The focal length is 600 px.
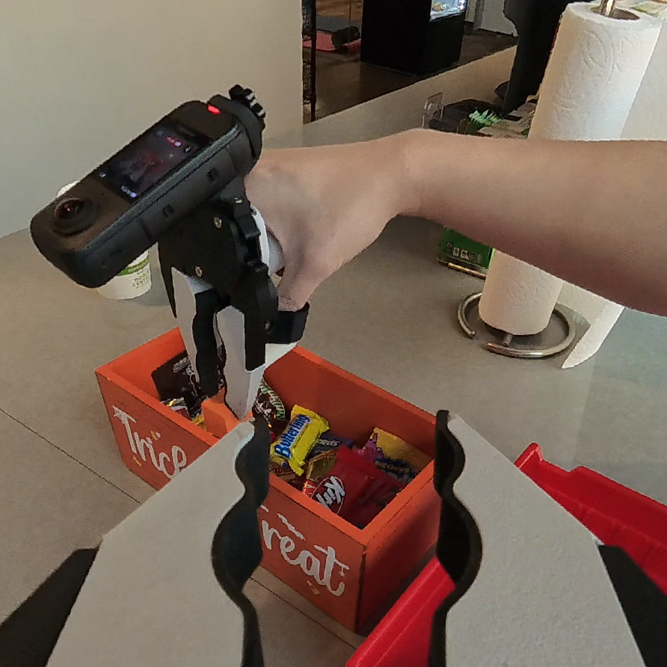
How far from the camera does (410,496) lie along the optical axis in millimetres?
361

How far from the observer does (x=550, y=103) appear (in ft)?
1.902

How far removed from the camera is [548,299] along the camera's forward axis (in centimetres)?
66.5

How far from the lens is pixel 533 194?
374 millimetres

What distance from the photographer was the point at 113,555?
3.45 inches

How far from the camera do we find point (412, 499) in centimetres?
36.5

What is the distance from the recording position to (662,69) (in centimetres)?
57.5

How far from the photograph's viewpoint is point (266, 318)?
1.194 ft

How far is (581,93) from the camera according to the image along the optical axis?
557mm
